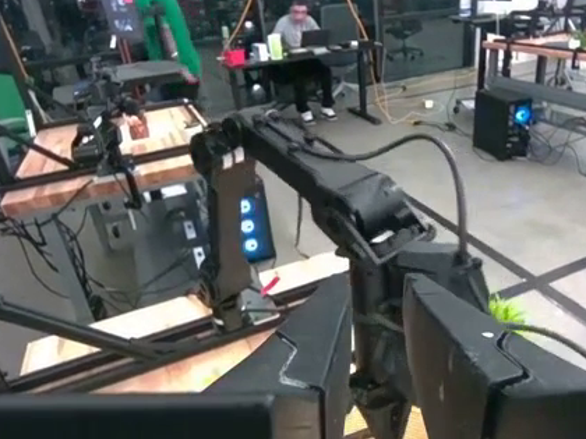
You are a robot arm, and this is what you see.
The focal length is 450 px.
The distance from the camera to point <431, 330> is 0.09 meters.
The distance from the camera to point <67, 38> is 3.78 meters.
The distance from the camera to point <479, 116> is 3.62 meters.
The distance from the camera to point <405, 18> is 4.95 meters.
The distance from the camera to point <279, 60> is 4.19 meters.
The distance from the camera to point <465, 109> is 4.60 meters.
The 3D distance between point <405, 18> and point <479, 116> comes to 1.94 meters.
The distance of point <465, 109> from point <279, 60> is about 1.98 meters.
